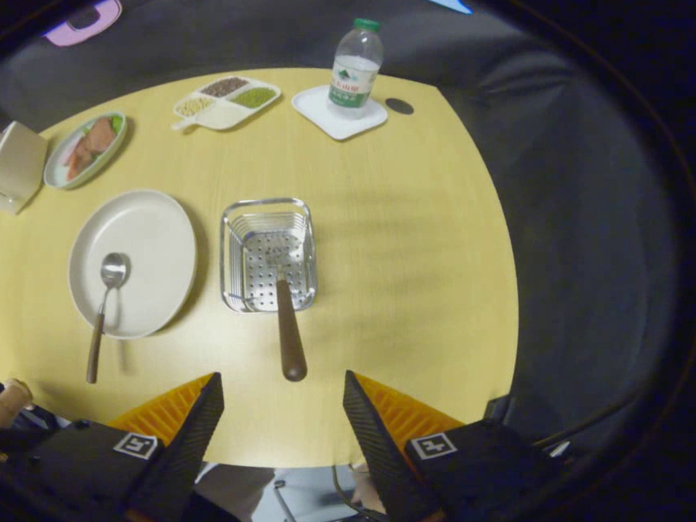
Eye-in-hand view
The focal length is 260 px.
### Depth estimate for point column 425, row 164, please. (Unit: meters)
about 0.385 meters

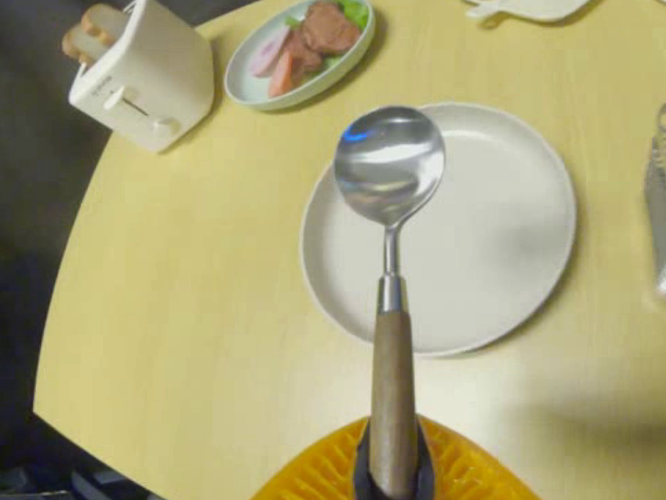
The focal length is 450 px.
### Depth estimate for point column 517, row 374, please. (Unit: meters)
about 0.259 meters

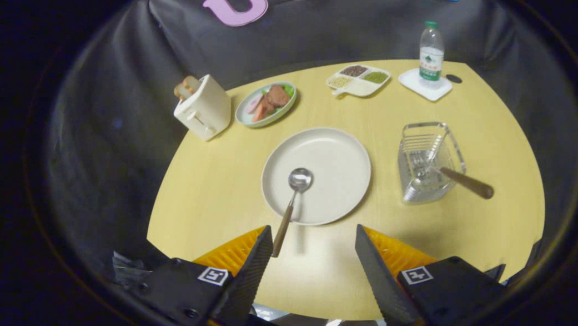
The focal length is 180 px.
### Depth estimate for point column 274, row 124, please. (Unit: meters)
about 0.491 meters

